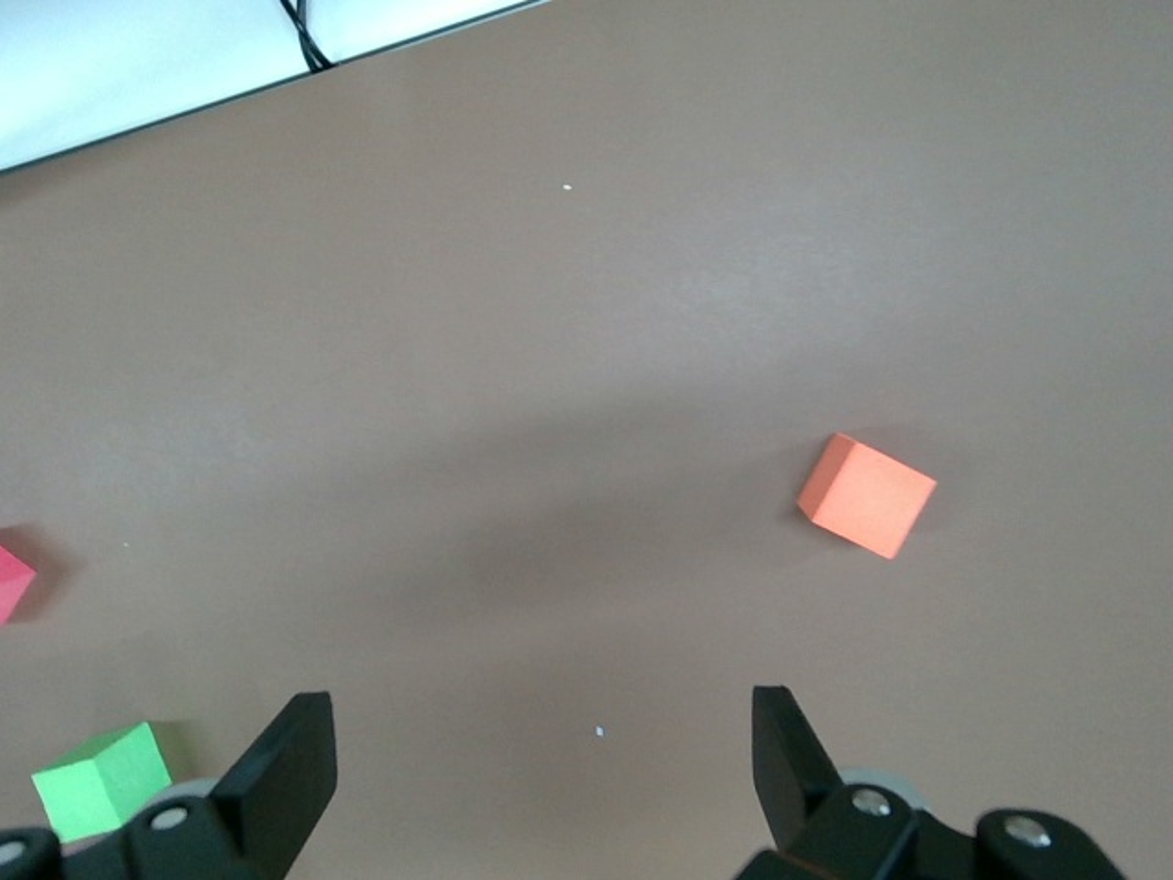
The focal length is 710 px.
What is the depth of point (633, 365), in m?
0.541
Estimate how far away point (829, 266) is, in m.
0.517
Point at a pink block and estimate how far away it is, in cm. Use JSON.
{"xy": [19, 576], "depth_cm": 60.3}
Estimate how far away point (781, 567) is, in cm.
54.8
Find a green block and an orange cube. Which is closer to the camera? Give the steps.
Green block: at (96, 787), depth ≈ 56.7 cm
Orange cube: at (866, 495), depth ≈ 48.0 cm
Depths: 48.0 < 56.7
Answer: orange cube
